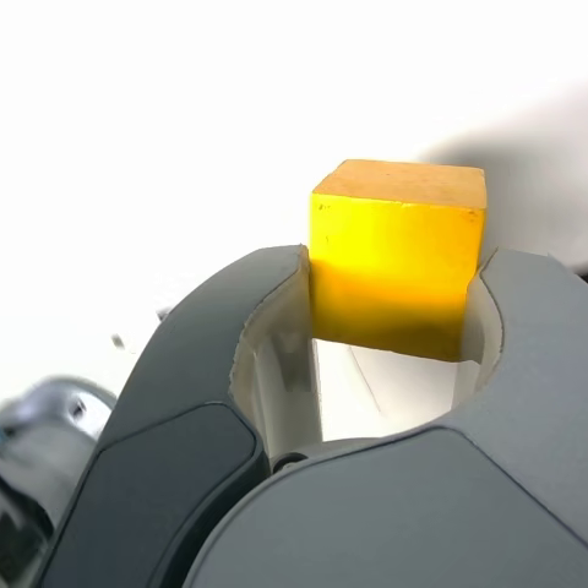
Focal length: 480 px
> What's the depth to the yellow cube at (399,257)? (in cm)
The z-distance from the camera to the yellow cube at (399,257) is 10.7 cm.
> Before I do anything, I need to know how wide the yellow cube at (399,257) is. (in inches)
The true width of the yellow cube at (399,257) is 1.5 in.
